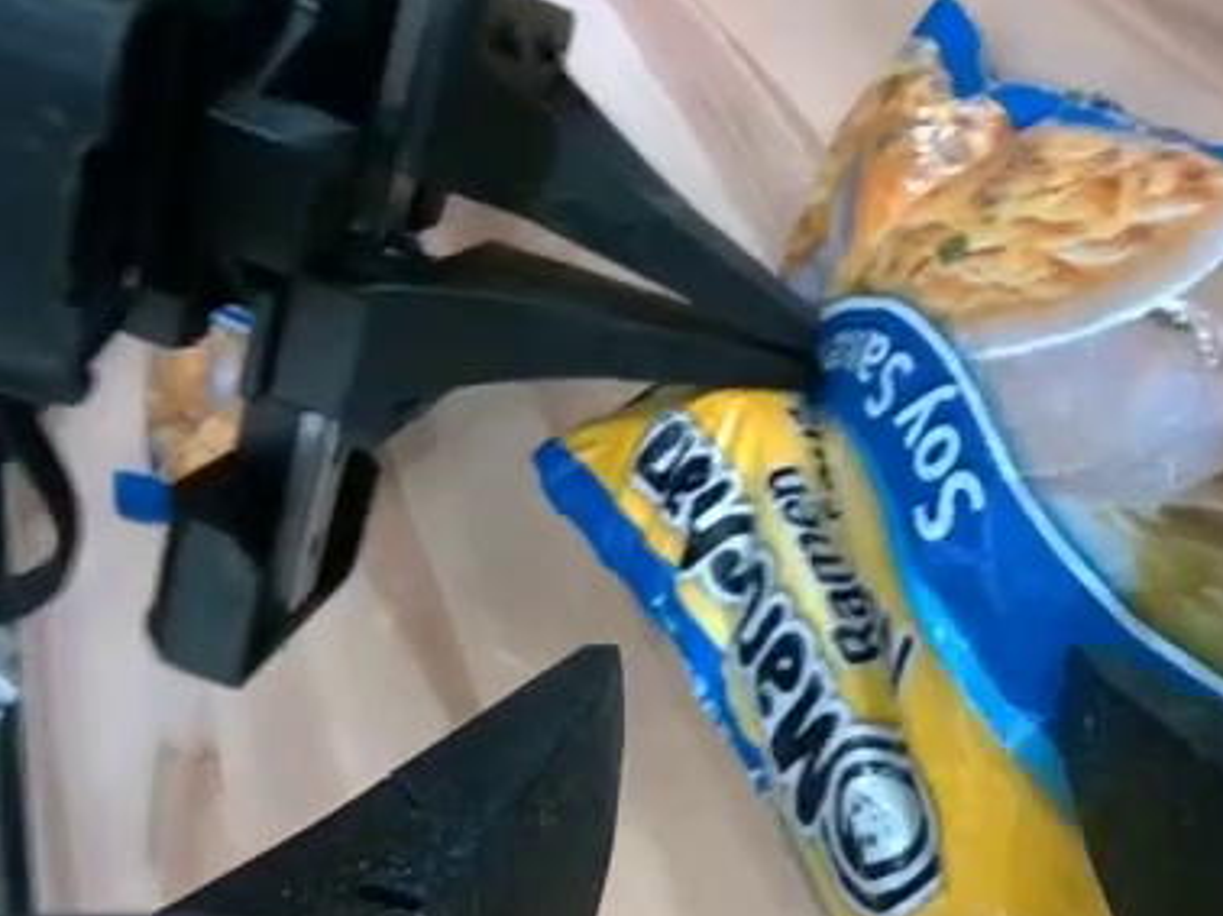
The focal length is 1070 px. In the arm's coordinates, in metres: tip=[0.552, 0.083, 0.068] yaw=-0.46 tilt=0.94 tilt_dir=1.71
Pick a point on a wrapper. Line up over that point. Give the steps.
Wrapper: at (1130, 367)
Where the gripper would land: (983, 741)
Error right in the image ~ 0.024 m
Error up in the image ~ 0.039 m
Image right, in the arm's axes = (cos(yaw), sin(yaw)) = (cos(-0.46), sin(-0.46)) = (0.896, -0.444)
Image up, in the arm's axes = (-sin(yaw), cos(yaw)) = (0.444, 0.896)
Move = error right * image right + error up * image up = 0.024 * (0.896, -0.444) + 0.039 * (0.444, 0.896) = (0.039, 0.024) m
Goal = tip + move = (0.552, 0.083) + (0.039, 0.024) = (0.591, 0.107) m
Distance to move = sqrt(0.039**2 + 0.024**2) = 0.046 m
Lined up before moving (within 0.02 m)? 0.046 >= 0.02, so no
